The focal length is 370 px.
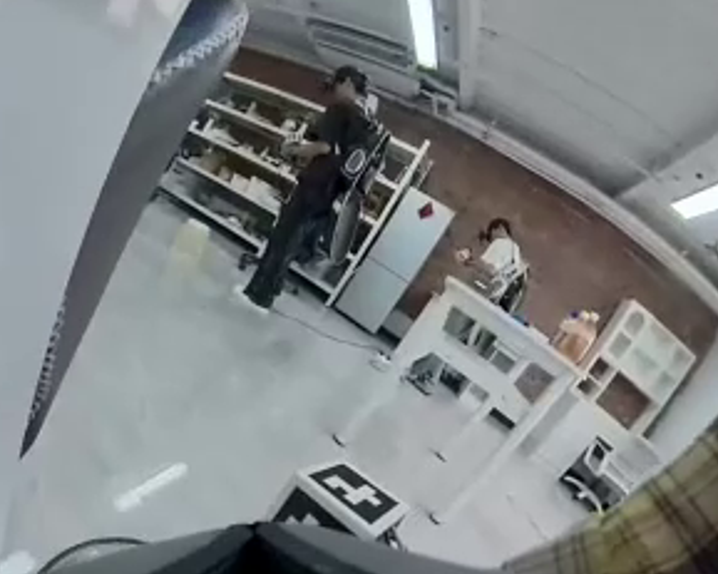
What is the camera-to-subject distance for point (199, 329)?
1650mm

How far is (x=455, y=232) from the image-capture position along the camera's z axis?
4433mm

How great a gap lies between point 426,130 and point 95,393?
4.479 meters

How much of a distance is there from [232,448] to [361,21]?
4.411 meters

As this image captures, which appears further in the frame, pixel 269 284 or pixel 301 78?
pixel 301 78

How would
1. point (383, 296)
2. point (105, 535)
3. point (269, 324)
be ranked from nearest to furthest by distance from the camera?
point (105, 535), point (269, 324), point (383, 296)

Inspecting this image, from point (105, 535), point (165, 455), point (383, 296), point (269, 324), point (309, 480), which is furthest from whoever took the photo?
point (383, 296)

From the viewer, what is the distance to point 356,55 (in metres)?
4.150

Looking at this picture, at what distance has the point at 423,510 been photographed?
1.435 meters

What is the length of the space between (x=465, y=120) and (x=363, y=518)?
15.404 ft

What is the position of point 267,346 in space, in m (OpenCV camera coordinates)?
(-0.489, 0.321, 1.980)

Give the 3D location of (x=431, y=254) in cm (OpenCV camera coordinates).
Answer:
(82.1, -37.0, 445.9)

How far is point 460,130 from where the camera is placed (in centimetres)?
442.5

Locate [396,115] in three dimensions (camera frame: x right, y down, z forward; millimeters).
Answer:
(503, -2039, 4525)

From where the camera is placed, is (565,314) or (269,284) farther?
(565,314)

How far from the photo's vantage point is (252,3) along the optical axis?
3.947 m

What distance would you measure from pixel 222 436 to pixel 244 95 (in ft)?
14.970

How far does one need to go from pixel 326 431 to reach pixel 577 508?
3112 millimetres

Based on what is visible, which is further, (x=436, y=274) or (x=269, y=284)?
(x=436, y=274)

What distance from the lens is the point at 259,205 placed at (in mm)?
4291

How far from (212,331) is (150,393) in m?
0.719

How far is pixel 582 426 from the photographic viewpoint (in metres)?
3.672

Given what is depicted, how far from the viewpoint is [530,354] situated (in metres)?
1.373
